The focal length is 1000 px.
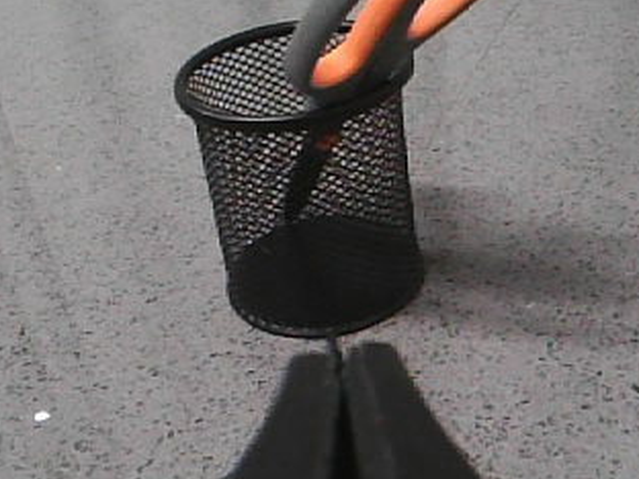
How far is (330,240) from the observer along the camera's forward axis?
0.368 meters

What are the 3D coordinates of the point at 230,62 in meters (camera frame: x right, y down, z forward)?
(-0.036, -0.071, 0.397)

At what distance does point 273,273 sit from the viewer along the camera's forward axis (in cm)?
37.8

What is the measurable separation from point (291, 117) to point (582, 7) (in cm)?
34.3

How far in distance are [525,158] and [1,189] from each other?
27.0 centimetres

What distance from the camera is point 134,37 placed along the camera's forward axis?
68.1 centimetres

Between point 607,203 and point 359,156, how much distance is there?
0.137 meters

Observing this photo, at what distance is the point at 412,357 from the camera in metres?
0.368

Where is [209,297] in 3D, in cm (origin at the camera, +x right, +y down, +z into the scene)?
(-4.5, 2.4, 41.8)

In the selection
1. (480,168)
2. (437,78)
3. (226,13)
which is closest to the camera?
(480,168)

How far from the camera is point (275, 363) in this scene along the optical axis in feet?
1.240

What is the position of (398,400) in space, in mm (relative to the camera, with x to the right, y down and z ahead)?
(8, 15, 99)

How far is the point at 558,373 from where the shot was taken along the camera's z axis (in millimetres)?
349

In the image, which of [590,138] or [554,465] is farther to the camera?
[590,138]

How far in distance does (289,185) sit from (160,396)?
92mm

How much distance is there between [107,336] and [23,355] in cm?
3.3

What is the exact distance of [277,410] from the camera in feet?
0.322

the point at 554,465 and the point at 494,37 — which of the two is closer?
the point at 554,465

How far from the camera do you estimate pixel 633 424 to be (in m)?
0.325

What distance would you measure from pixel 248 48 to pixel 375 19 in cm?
11.2

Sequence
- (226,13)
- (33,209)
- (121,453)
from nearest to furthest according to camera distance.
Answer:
(121,453)
(33,209)
(226,13)

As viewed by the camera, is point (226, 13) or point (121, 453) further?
point (226, 13)

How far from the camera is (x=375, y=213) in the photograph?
0.371m
